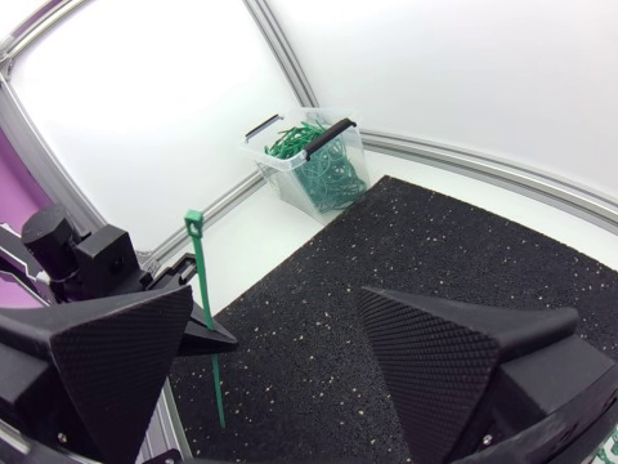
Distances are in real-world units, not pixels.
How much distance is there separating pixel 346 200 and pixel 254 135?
0.957 ft

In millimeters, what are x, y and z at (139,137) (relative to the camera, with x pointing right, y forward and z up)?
(-446, 654, 250)

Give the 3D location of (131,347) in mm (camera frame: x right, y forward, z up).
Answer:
(-43, 59, -30)

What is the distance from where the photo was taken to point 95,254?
0.178m

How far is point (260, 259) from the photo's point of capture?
60.2 cm

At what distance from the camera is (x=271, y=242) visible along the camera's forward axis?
0.632 m

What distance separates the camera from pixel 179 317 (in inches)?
3.52

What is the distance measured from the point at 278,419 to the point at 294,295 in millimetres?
208

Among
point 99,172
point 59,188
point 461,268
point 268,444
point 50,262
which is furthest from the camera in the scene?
point 99,172

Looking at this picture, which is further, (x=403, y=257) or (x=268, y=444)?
(x=403, y=257)

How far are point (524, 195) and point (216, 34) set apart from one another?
832mm

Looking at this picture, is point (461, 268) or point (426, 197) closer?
point (461, 268)

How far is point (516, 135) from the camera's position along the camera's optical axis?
1.332 feet

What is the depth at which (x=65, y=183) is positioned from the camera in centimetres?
54.5

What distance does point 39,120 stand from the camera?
1.554ft

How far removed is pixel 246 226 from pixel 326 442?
1.800ft

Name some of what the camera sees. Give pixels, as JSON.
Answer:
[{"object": "tie", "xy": [201, 290]}]

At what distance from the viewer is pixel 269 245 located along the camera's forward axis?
0.627 metres
